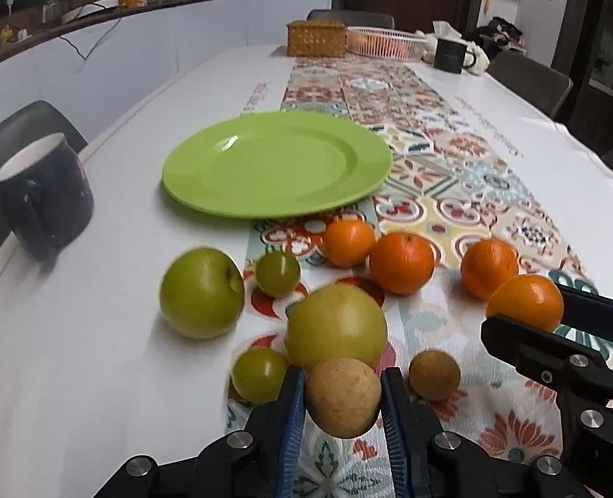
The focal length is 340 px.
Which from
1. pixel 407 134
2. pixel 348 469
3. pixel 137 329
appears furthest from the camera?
pixel 407 134

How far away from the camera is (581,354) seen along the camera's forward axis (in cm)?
8.3

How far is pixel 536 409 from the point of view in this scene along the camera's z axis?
145 millimetres

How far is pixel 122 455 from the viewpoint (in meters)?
0.133

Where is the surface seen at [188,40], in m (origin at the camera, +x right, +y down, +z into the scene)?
(-0.718, -1.244, 1.655)

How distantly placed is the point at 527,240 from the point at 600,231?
0.137 metres

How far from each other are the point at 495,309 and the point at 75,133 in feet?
2.021

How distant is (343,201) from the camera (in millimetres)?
250

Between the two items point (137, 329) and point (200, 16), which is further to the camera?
point (200, 16)

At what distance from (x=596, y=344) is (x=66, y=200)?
0.438m

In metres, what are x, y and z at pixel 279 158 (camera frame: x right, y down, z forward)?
(-0.029, -0.092, 0.338)

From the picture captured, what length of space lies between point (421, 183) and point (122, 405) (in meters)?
0.306

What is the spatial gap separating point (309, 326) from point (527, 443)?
13.4cm

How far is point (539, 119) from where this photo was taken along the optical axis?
56.3 centimetres

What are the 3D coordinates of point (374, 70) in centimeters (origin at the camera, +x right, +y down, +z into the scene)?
(14.8, -42.8, 71.7)

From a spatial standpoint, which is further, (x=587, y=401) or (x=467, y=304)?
(x=467, y=304)

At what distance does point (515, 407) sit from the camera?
14.7 centimetres

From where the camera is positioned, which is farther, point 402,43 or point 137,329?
point 402,43

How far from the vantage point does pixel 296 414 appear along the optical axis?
3.56 inches

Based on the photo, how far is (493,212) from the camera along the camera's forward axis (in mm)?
286

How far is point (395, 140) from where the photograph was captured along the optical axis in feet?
1.282

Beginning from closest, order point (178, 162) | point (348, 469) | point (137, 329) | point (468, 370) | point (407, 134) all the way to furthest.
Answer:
point (348, 469)
point (468, 370)
point (137, 329)
point (178, 162)
point (407, 134)

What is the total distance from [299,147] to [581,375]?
33.3 cm
